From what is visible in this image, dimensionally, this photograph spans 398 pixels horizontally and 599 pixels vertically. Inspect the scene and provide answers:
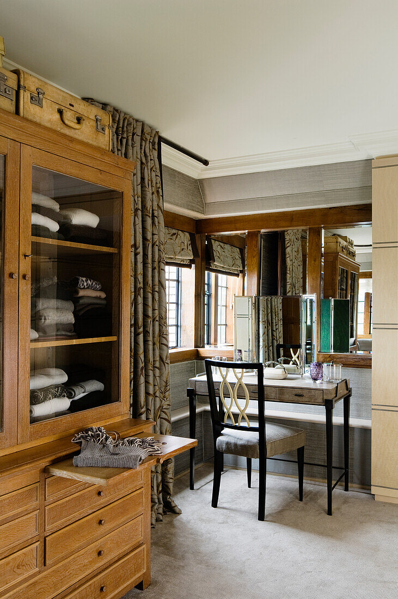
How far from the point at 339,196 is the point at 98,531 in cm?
298

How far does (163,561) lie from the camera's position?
2680 millimetres

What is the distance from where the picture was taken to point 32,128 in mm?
1854

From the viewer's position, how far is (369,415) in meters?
3.85

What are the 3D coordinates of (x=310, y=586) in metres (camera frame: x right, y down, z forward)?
(0.55, 1.42, 2.46)

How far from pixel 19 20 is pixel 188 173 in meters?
2.17

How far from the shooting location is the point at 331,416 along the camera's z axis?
3.34 m

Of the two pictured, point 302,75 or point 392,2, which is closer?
point 392,2

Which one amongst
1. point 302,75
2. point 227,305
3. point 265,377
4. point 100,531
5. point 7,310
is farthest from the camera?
point 227,305

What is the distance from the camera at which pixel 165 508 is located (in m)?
3.35

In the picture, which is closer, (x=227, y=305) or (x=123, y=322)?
(x=123, y=322)

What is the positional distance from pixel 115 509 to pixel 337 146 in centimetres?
287

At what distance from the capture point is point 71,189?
6.81 ft

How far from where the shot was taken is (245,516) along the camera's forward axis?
10.8 feet

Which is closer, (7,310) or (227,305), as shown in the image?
(7,310)

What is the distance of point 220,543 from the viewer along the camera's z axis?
2.90 metres

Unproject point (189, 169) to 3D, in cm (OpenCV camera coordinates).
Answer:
(-8, -108, 410)

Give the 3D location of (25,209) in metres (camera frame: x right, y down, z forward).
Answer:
(-0.64, -0.33, 1.83)

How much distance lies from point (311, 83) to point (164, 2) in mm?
1004

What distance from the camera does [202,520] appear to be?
3.21m

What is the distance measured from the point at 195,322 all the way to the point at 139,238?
1.51 metres

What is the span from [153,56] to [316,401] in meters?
2.36

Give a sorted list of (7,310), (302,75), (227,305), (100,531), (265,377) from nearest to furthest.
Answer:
(7,310)
(100,531)
(302,75)
(265,377)
(227,305)
